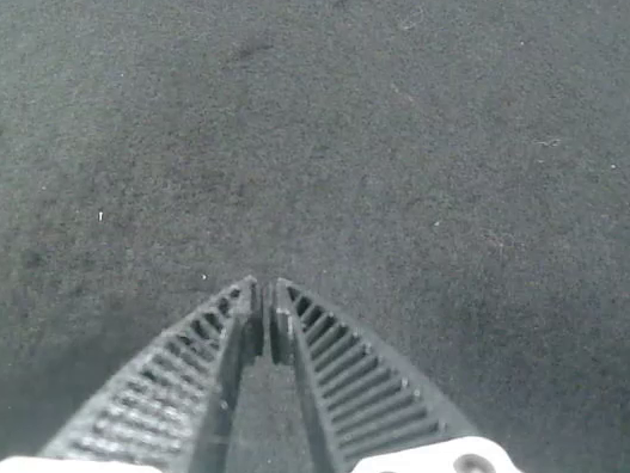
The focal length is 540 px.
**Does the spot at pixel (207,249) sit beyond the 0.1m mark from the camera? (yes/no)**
Yes.

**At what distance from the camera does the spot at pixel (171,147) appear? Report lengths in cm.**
24.9cm.

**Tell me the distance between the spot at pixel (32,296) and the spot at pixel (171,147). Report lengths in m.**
0.088m.

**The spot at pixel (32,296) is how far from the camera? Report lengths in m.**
0.231m.

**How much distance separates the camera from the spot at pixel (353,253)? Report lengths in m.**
0.214m.

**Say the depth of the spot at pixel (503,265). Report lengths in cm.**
20.5cm.

